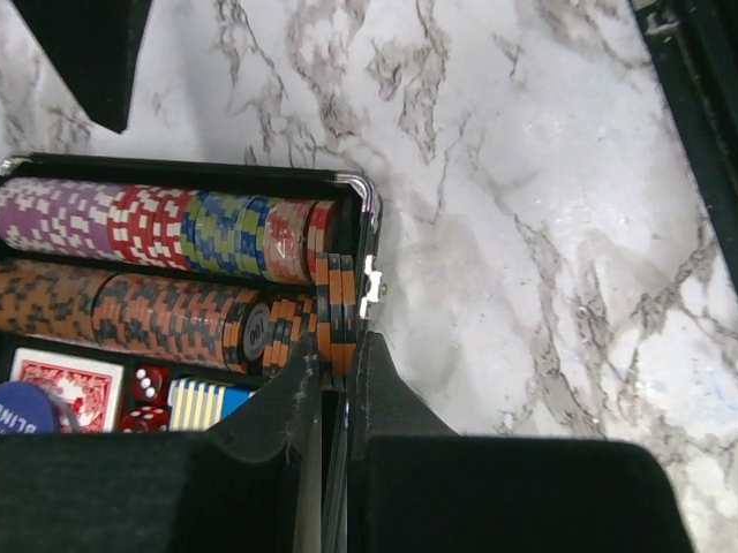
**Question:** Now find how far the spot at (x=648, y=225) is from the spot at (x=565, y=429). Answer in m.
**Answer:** 0.102

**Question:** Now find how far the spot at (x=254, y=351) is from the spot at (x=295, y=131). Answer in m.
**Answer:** 0.125

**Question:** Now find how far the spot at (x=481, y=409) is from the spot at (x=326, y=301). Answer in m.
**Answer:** 0.137

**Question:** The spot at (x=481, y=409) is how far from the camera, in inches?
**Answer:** 9.3

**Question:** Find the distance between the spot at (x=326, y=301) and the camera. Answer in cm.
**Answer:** 12.9

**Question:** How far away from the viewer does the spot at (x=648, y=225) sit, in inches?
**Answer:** 9.1

